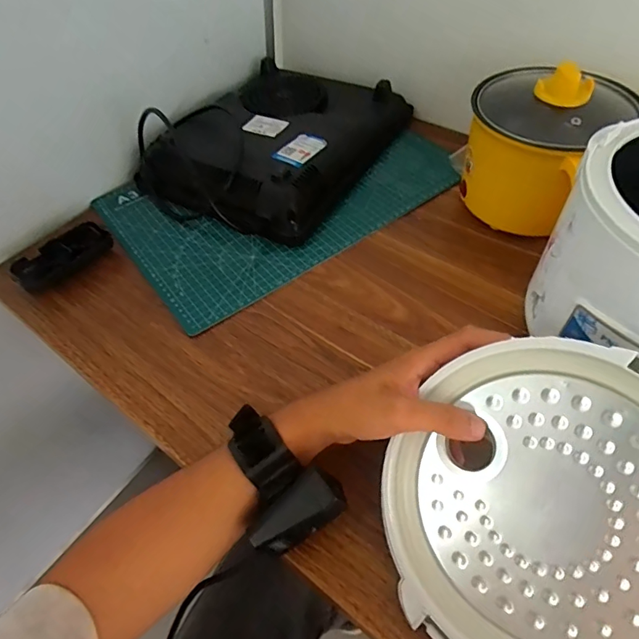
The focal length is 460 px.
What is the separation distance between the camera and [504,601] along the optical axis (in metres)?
0.28

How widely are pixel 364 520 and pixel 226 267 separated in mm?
312

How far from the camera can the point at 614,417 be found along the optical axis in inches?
10.43

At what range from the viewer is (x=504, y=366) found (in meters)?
0.30

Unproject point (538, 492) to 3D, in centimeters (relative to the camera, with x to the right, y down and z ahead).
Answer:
(13.5, 10.7, 28.4)

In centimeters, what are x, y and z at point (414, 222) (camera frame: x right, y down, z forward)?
(11.8, -12.0, 56.8)

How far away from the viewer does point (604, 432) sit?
268mm

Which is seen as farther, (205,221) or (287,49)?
(287,49)

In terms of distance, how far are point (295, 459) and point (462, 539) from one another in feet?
0.41

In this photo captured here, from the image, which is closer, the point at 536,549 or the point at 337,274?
the point at 536,549

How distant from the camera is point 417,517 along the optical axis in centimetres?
32.0

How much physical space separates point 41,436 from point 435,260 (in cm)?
73.2

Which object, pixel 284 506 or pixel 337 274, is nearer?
pixel 284 506

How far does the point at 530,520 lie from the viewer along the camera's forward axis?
0.934 ft

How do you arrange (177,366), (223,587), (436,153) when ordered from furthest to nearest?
(436,153)
(223,587)
(177,366)

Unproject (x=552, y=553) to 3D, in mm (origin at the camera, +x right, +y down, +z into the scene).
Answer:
(139, 140, 273)

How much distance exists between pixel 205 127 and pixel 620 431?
1.828ft

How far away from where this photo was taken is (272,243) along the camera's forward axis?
0.55 metres

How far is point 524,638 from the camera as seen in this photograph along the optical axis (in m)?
0.27

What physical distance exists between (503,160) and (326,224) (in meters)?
0.21

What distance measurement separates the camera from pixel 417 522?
1.047ft

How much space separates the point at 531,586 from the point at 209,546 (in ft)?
0.69

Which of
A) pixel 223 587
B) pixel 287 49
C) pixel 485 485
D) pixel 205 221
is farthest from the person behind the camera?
pixel 287 49
